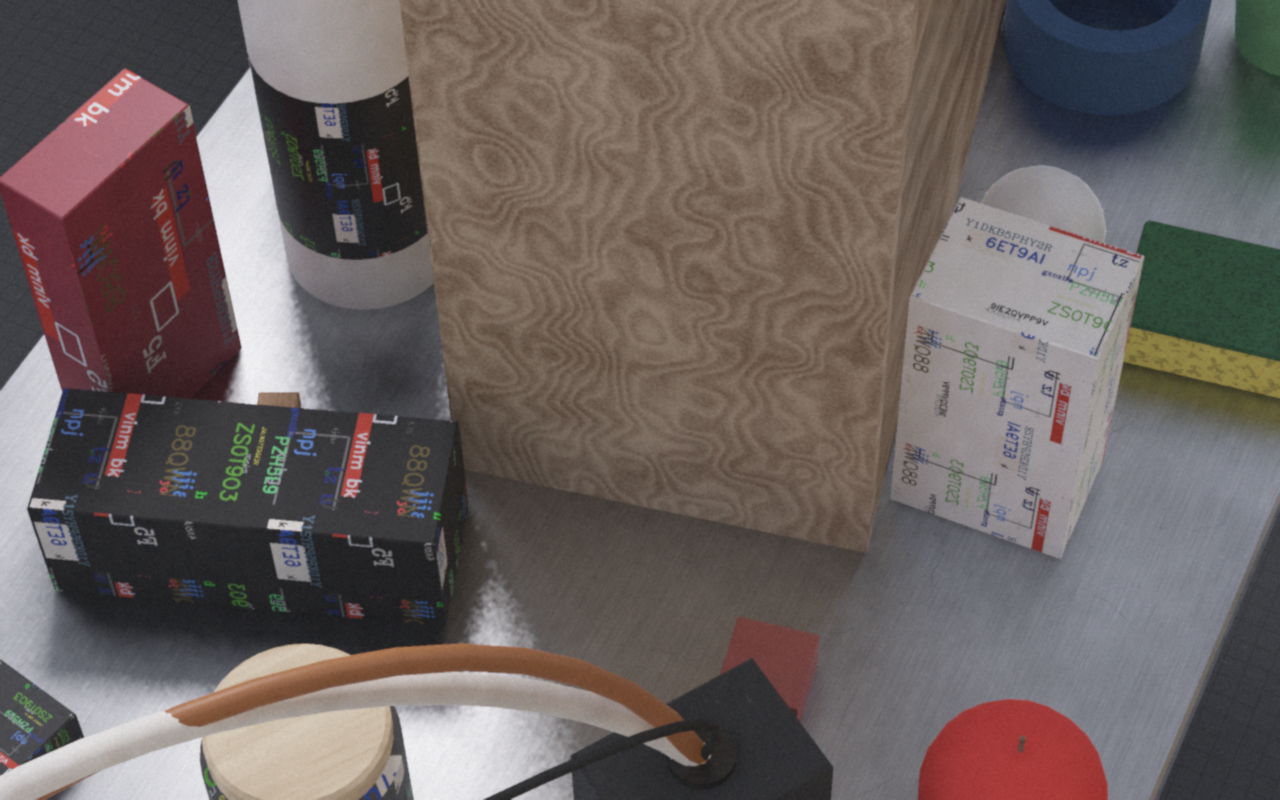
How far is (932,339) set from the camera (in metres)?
1.237

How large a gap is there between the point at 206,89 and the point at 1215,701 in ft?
3.247

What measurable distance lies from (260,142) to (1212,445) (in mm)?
529

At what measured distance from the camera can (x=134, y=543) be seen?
1281 mm

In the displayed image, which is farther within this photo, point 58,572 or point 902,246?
point 902,246

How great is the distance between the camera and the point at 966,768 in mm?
1179

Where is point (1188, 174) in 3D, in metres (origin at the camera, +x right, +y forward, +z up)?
(0.291, 1.469, 0.119)

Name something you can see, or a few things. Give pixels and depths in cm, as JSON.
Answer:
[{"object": "box", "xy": [124, 246], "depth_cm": 127.6}]

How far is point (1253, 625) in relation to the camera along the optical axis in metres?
2.019

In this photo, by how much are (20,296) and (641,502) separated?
1.020 meters

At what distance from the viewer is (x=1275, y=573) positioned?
2045 mm

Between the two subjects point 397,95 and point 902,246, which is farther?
point 902,246

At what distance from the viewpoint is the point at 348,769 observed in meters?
1.129

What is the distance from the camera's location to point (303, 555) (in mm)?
1272

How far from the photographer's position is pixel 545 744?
126.9cm

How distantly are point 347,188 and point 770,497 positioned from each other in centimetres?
25.5

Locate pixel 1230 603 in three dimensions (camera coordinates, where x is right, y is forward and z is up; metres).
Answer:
(0.279, 1.308, -0.096)

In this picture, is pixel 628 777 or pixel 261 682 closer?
pixel 261 682
